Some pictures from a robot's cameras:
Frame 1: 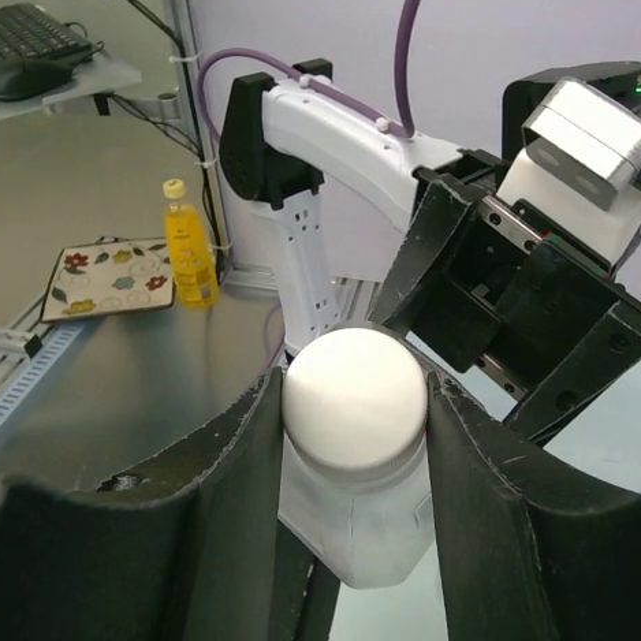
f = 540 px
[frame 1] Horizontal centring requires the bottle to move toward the right.
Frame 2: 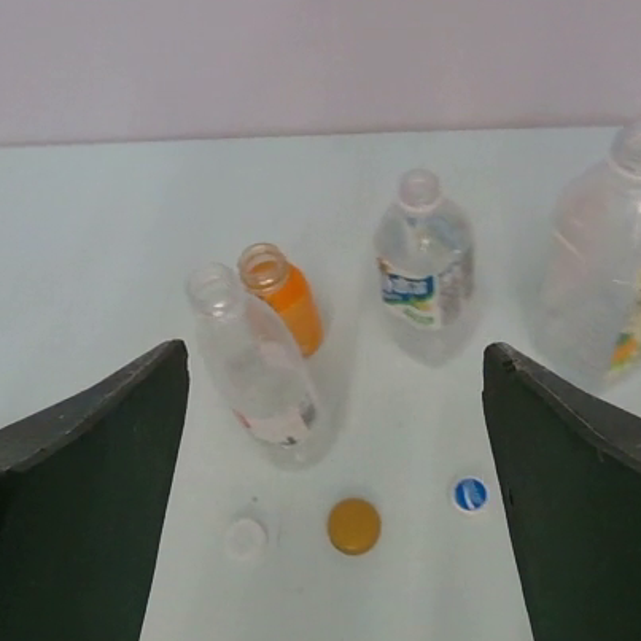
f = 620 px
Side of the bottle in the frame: right.
